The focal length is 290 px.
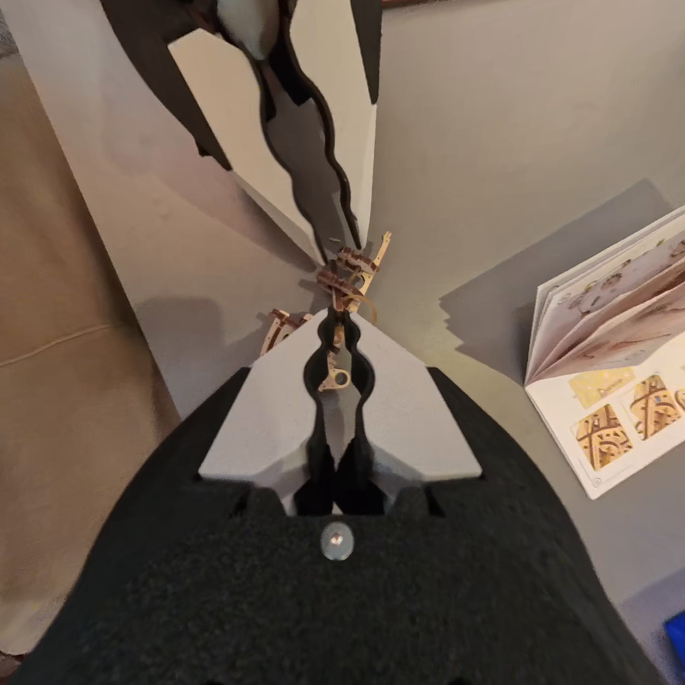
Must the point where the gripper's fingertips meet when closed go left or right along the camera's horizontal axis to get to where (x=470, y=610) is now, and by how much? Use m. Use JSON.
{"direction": "right", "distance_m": 0.019}

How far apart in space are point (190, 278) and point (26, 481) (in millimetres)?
210

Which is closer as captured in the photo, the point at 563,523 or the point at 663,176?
the point at 563,523

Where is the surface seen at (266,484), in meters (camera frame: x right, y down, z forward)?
(-0.017, 0.031, 0.064)

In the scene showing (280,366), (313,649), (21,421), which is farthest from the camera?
(21,421)

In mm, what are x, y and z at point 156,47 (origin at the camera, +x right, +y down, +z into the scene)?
(-66, -104, 102)

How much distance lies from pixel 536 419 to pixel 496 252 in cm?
11.7

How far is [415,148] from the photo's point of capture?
191 millimetres

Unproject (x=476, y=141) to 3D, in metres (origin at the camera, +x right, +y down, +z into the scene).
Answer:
(0.090, -0.135, 0.192)

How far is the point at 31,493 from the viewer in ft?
0.72

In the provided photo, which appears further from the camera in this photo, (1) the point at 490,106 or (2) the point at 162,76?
(1) the point at 490,106

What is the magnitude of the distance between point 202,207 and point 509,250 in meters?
0.20

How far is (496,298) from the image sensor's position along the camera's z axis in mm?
194

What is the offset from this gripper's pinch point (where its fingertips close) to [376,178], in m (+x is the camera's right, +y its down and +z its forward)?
(0.024, -0.093, 0.038)

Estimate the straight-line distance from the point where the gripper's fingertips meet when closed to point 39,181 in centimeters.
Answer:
29.3

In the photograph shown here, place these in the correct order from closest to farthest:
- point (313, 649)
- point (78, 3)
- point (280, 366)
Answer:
point (313, 649) < point (280, 366) < point (78, 3)

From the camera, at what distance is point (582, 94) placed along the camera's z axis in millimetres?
195

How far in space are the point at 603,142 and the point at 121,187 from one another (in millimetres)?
320

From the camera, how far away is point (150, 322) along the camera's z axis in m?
0.18

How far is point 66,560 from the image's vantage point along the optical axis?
0.22 m

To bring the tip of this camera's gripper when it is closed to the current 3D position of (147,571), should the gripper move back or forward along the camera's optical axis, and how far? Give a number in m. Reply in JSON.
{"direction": "back", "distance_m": 0.106}

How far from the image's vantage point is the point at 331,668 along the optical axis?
3.7 cm

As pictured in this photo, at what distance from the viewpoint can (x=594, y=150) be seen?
0.643 ft

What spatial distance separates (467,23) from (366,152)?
0.15 metres

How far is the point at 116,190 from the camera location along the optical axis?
18.2 cm

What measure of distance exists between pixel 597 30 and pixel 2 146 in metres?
0.46
